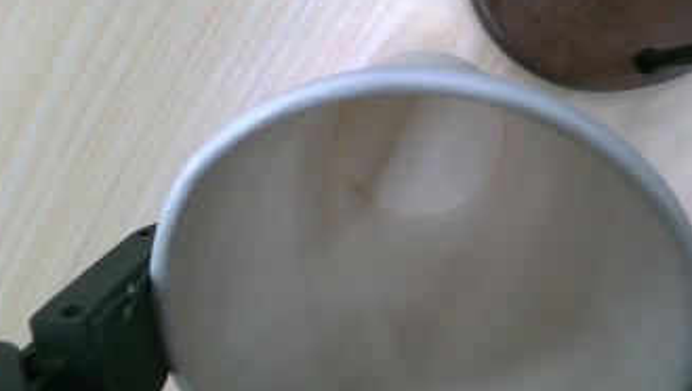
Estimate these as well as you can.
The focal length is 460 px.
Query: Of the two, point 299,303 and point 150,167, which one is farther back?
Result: point 150,167
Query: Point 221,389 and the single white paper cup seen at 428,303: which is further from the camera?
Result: single white paper cup seen at 428,303
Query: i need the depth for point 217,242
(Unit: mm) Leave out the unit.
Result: 83
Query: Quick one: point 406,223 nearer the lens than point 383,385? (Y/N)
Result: N
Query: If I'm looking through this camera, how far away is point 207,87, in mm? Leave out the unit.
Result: 189
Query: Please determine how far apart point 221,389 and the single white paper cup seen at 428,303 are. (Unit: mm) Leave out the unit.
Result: 57
